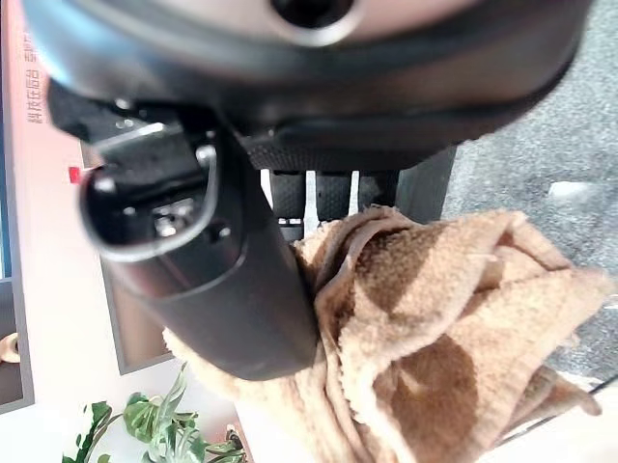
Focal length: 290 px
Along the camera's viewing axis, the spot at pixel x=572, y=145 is 0.203 metres out.
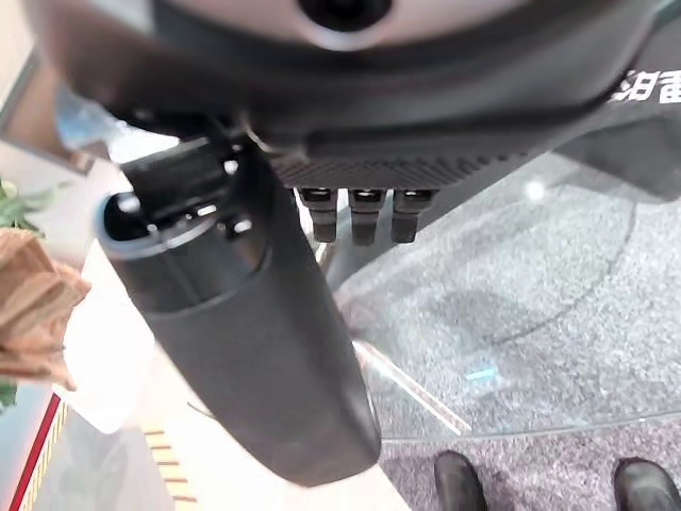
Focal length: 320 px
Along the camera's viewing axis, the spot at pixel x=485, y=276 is 0.652 metres out.
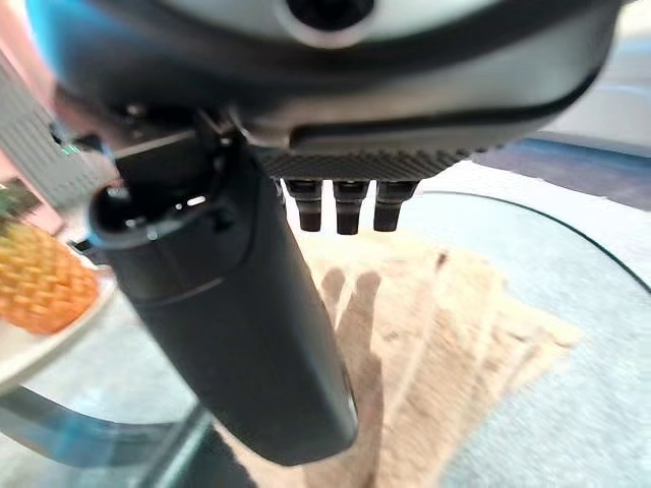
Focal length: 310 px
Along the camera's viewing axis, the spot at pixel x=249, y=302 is 0.062 metres out.
